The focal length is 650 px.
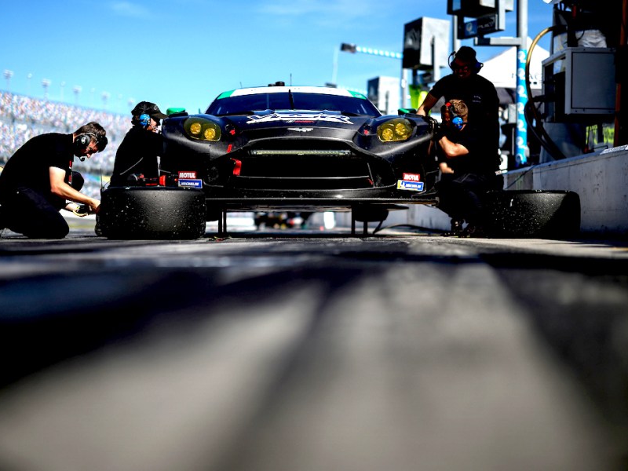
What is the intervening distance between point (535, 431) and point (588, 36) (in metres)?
10.2

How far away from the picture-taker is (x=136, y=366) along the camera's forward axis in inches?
30.1

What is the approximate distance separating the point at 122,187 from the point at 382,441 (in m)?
3.23

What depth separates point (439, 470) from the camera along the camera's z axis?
0.60 m

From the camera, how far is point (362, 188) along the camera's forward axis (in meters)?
4.31

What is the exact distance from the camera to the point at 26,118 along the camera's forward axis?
153ft

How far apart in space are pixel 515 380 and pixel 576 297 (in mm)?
461

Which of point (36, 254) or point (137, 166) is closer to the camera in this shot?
point (36, 254)

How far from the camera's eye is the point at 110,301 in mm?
1085

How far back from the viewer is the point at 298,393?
710 mm

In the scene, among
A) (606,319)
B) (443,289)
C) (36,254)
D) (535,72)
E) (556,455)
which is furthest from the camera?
(535,72)

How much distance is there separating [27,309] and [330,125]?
3.44 m

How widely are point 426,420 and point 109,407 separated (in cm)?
33

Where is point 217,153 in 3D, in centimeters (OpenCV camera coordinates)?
(-62, -53, 418)

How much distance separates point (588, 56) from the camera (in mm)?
8725

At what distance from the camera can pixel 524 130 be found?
1053cm

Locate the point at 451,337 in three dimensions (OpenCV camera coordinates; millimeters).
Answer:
(188, 139, 898)

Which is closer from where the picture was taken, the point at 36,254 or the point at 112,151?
the point at 36,254

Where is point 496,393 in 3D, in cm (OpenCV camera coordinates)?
(20, 18, 73)

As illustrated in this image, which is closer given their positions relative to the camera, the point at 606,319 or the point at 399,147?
the point at 606,319

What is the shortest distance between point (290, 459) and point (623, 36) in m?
8.59

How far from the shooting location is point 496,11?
391 inches

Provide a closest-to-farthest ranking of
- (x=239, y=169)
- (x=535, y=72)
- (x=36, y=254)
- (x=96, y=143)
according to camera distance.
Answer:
1. (x=36, y=254)
2. (x=239, y=169)
3. (x=96, y=143)
4. (x=535, y=72)
